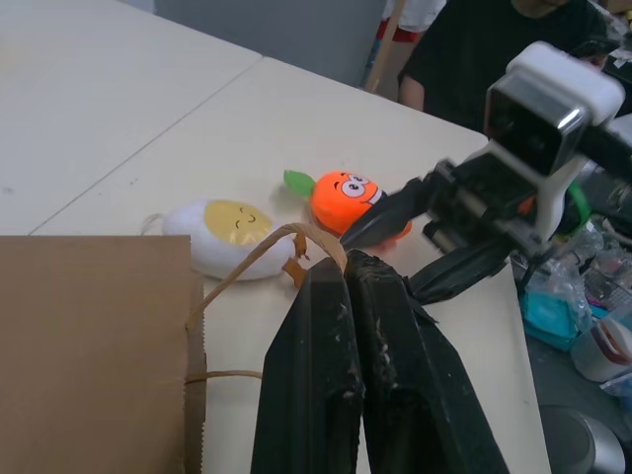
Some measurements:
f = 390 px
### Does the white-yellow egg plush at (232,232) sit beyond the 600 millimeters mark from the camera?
no

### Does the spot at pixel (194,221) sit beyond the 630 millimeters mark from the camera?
no

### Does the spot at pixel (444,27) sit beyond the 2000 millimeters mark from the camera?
no

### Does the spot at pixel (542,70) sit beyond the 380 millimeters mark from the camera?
no

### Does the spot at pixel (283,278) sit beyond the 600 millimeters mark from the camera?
no

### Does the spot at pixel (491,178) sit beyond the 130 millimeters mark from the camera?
yes

